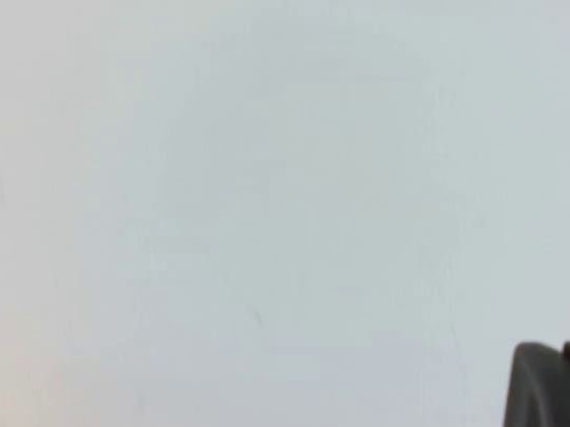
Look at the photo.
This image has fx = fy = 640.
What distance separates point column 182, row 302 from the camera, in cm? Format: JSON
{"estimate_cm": 67.5}

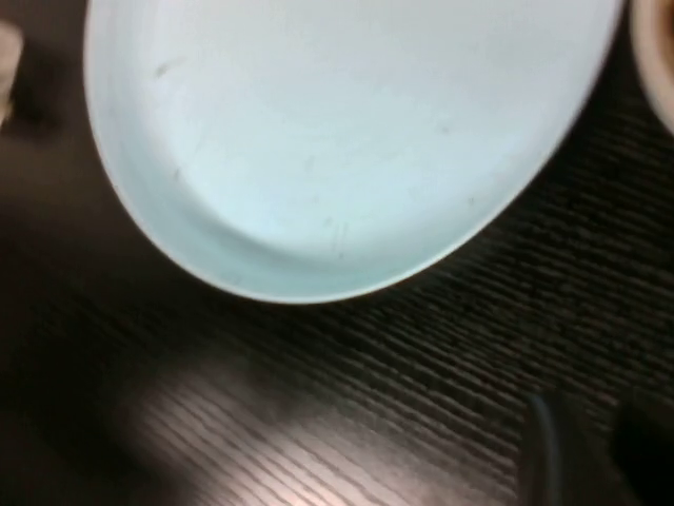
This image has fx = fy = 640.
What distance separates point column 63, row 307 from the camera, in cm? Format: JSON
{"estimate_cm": 28.4}

